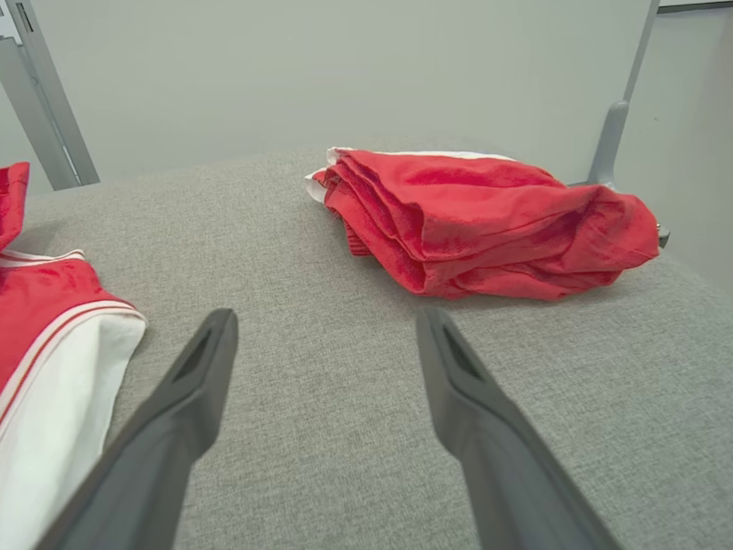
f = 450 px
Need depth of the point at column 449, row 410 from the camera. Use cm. ~8.4 cm
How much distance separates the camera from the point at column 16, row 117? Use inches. ~23.1 in
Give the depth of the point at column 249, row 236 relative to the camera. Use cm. ~30.2 cm
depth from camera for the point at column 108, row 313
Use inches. ~8.0 in
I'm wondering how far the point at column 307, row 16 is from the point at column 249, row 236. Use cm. ~50.2 cm
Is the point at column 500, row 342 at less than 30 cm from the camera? Yes
